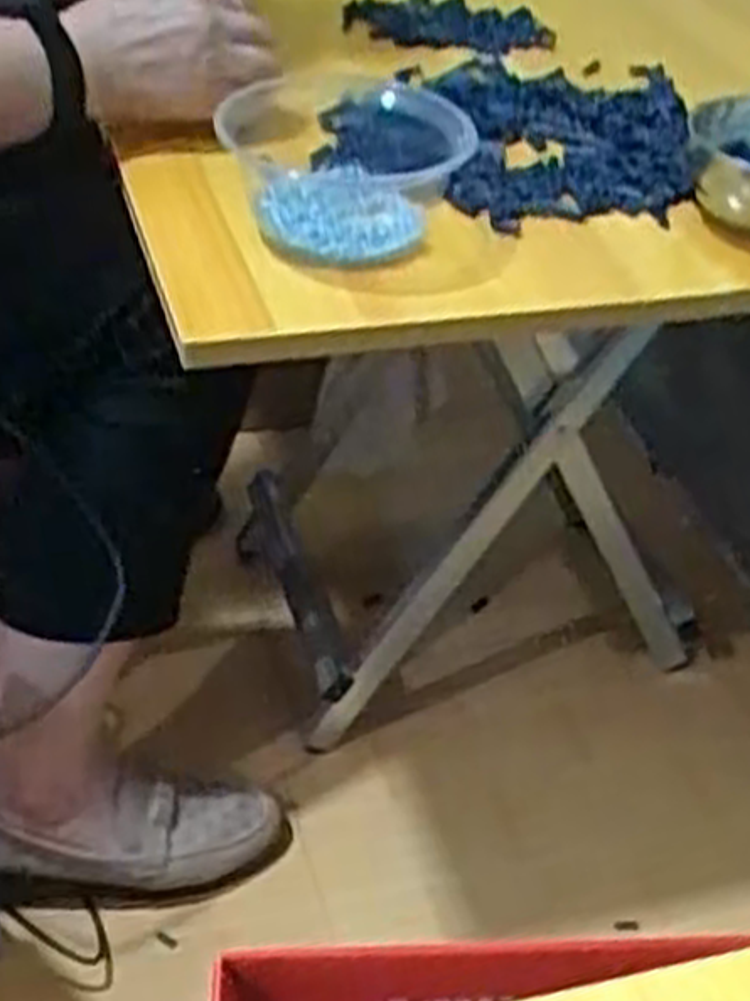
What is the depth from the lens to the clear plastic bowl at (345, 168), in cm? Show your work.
Edge pixels: (215, 135), (477, 135)
Actual size across the line of sight ≈ 14.8 cm
Size in pixels = 477 - 215 = 262 px
Focal length ≈ 1350 px
Depth = focal length × actual size / size in pixels = 1350 × 14.8 / 262 = 76.3 cm
